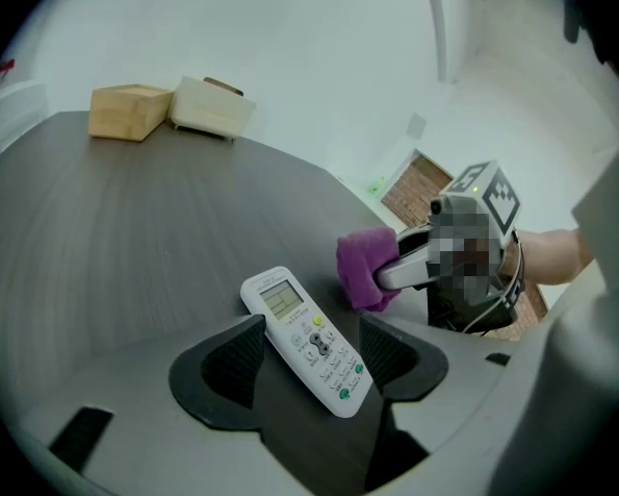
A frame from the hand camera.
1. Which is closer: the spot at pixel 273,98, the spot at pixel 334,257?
Of the spot at pixel 334,257 and the spot at pixel 273,98, the one nearer the lens is the spot at pixel 334,257.
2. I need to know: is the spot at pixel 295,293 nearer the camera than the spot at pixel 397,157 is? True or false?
True.
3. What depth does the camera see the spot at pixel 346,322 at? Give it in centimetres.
In camera coordinates, the spot at pixel 346,322 has a depth of 17.2 cm.
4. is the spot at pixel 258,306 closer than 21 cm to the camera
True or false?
True.
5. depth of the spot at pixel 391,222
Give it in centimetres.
The spot at pixel 391,222 lies at roughly 90.2 cm from the camera.
